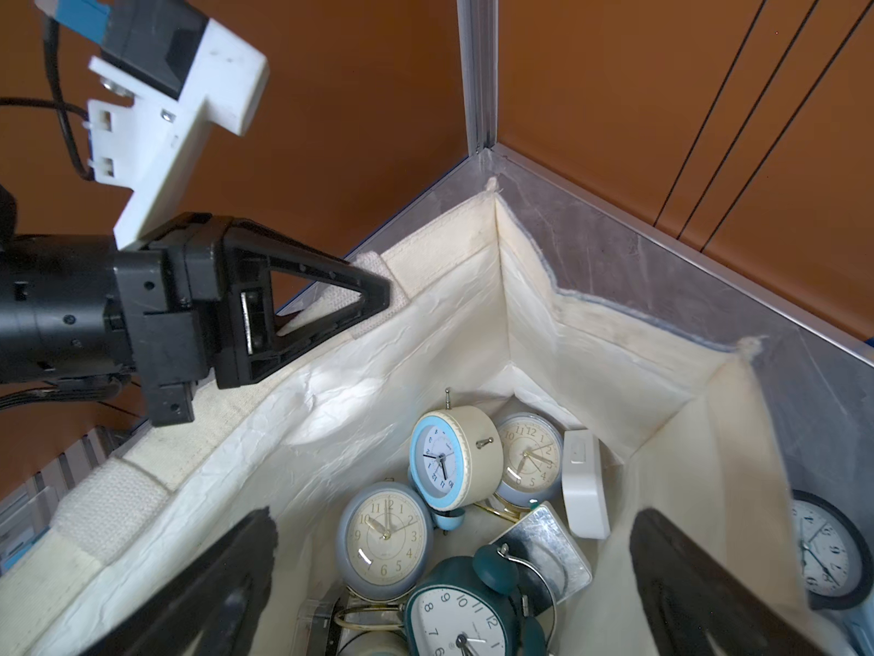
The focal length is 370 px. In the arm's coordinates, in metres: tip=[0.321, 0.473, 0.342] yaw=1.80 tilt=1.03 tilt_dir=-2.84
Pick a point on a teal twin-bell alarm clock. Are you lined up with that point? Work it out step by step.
Teal twin-bell alarm clock: at (469, 616)
Spot straight below the gripper: (487, 557)
Gap right in the image ≈ -0.015 m
Gap up in the image ≈ -0.034 m
Image right, in the arm's axes = (cos(yaw), sin(yaw)) = (cos(1.80), sin(1.80)) = (-0.227, 0.974)
Image up, in the arm's axes = (-sin(yaw), cos(yaw)) = (-0.974, -0.227)
Move = gap right × image right + gap up × image up = -0.015 × (-0.227, 0.974) + (-0.034) × (-0.974, -0.227) = (0.037, -0.007) m
New position = tip + move = (0.321, 0.473) + (0.037, -0.007) = (0.358, 0.466) m
Length of the move = √(0.037² + (-0.007)²) = 0.038 m
Lined up (within 0.02 m)? 0.038 ≥ 0.02, so no
